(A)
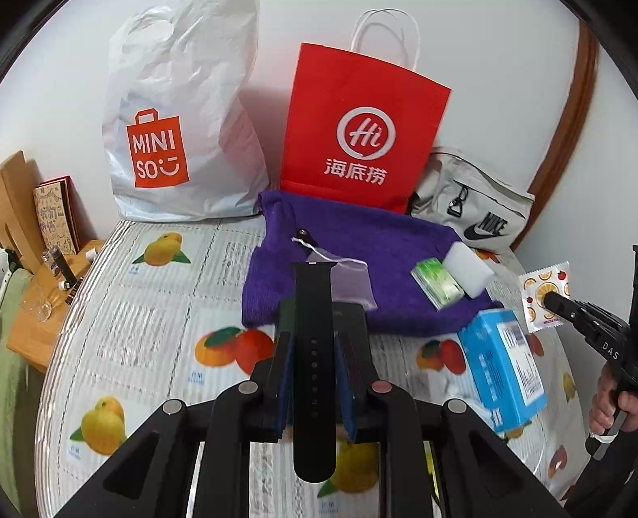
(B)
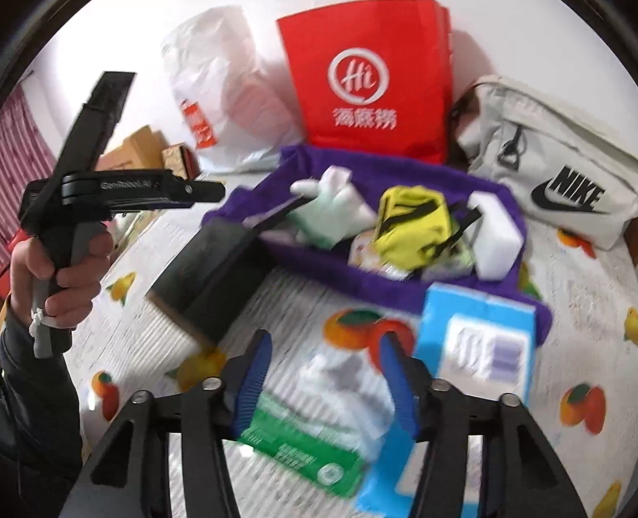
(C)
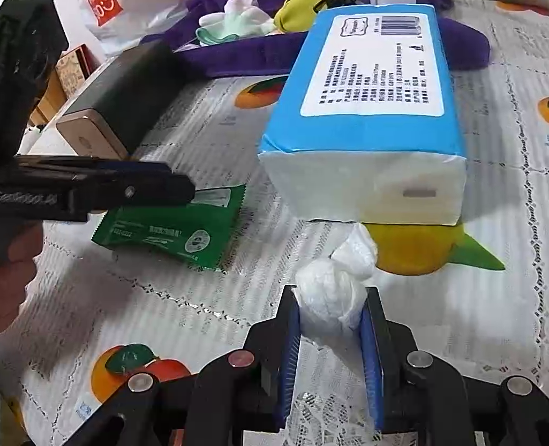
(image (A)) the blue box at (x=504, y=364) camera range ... 20.9 cm
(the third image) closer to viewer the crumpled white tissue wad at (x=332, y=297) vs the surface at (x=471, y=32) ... the crumpled white tissue wad at (x=332, y=297)
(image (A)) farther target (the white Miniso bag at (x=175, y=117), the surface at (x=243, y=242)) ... the surface at (x=243, y=242)
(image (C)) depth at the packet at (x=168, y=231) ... 20.2 cm
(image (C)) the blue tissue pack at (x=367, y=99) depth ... 13.4 cm
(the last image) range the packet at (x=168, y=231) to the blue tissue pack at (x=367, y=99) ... 14.1 cm
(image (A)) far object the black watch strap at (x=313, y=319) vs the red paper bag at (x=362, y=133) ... the red paper bag
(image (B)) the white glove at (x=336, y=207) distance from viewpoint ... 28.4 cm
